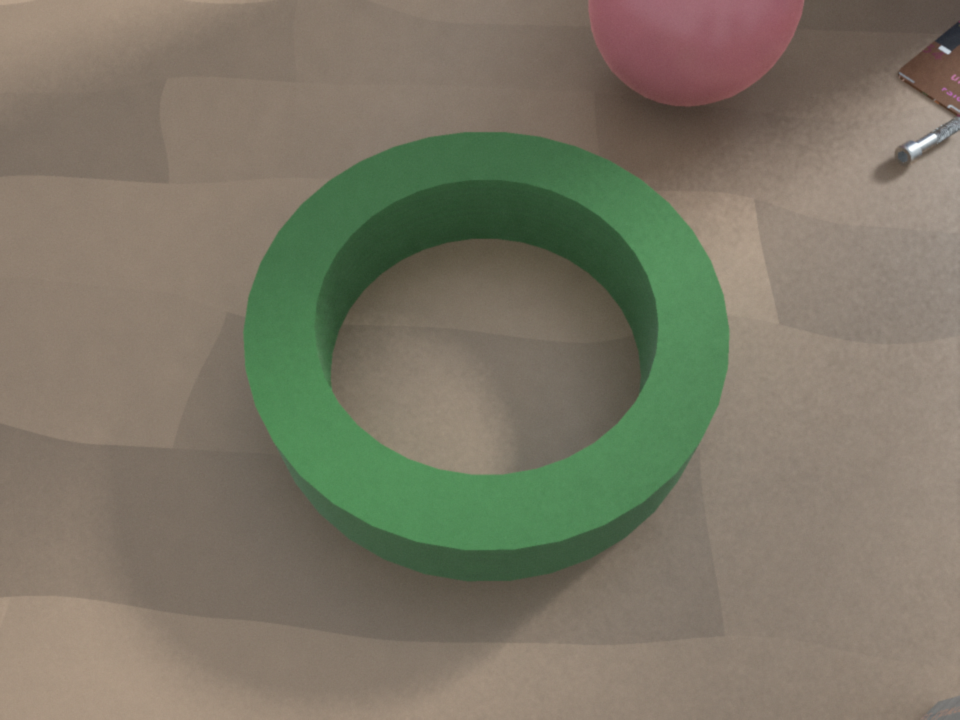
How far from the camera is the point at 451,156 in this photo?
214 millimetres

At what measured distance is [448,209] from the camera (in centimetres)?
21.9

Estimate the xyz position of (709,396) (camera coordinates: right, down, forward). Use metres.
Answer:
(0.048, 0.008, 0.183)

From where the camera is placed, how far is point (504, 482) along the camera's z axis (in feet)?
0.570

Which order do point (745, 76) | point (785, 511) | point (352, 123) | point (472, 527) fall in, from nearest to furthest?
point (472, 527), point (785, 511), point (745, 76), point (352, 123)

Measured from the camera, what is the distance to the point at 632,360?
0.214 metres

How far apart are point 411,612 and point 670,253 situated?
99 mm

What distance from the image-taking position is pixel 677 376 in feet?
0.608

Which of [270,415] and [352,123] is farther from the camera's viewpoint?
[352,123]

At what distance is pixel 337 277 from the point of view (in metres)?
0.206

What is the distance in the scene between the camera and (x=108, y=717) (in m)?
0.175

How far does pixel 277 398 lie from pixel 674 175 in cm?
12.8

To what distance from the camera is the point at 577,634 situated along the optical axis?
0.601ft

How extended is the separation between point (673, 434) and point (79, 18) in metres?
0.226

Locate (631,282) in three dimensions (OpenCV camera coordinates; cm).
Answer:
(3.6, -1.9, 20.8)

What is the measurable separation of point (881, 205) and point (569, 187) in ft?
0.303
